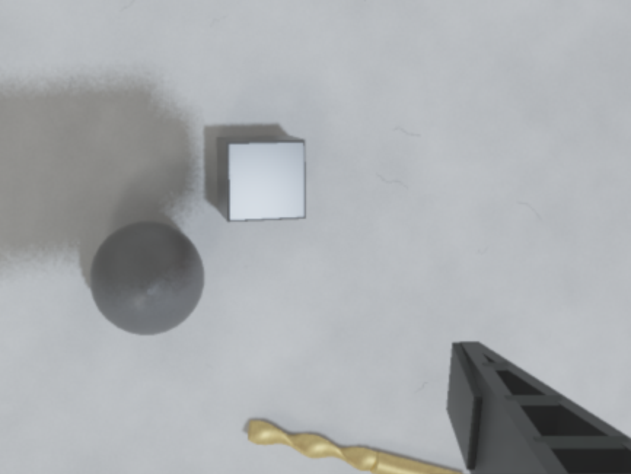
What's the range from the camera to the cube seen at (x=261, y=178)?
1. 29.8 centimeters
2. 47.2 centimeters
1

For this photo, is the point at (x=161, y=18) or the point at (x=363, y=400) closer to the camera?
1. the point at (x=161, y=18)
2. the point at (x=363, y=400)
1

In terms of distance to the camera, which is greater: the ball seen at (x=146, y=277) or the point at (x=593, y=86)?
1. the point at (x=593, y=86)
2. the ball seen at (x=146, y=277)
1

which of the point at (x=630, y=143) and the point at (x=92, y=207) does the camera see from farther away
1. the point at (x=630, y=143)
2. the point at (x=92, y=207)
1

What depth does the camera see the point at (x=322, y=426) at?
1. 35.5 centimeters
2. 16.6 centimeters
1

